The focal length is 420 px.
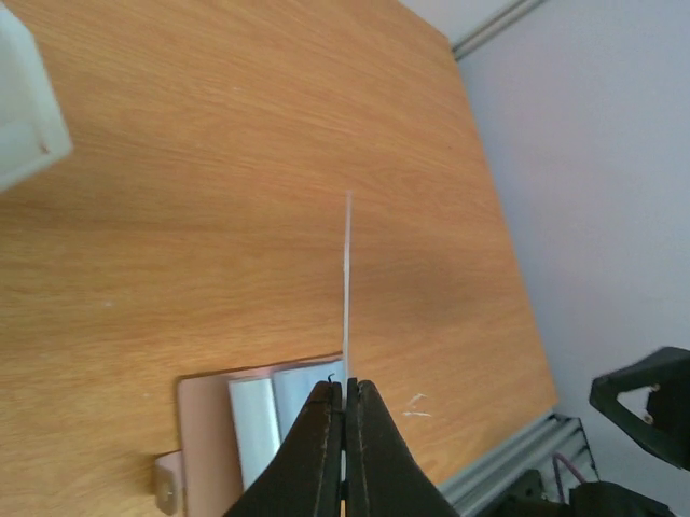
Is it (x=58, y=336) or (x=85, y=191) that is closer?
(x=58, y=336)

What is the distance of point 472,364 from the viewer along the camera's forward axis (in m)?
0.52

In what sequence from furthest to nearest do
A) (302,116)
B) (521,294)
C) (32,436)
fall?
1. (521,294)
2. (302,116)
3. (32,436)

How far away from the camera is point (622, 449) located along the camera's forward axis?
653mm

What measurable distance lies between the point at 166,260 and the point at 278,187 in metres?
0.13

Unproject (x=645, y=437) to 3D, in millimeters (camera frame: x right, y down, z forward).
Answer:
(166, 100, 228)

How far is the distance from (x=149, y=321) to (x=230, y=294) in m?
0.06

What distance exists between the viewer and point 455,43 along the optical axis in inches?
33.31

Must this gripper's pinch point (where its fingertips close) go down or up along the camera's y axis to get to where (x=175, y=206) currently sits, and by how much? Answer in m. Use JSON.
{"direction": "up", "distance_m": 0.070}

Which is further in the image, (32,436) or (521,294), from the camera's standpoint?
(521,294)

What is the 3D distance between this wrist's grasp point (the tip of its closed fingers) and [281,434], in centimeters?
23.4

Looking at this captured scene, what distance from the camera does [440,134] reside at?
2.179 feet

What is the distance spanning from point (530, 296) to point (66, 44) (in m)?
0.72

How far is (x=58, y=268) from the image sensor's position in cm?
24.5

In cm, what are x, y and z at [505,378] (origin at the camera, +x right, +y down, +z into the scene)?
(22.2, 16.7, 57.0)

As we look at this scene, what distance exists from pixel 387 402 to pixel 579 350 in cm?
44.3

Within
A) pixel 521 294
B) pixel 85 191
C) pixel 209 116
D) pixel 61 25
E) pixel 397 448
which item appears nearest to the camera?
pixel 397 448

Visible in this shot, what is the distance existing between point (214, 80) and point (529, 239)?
0.59 metres

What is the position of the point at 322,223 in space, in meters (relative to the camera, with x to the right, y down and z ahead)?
(-0.018, -0.031, 0.414)

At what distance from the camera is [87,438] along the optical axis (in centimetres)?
23.0

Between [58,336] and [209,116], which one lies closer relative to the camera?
[58,336]

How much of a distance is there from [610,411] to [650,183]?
547mm

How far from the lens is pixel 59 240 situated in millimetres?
250

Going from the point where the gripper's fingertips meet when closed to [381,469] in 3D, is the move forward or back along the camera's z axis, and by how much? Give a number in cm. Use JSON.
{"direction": "back", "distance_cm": 3.6}

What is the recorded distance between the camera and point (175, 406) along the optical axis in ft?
0.87

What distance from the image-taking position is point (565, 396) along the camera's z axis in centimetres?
69.3

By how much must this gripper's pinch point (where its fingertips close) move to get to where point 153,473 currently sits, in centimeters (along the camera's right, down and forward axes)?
(-11.1, 9.4, 15.1)
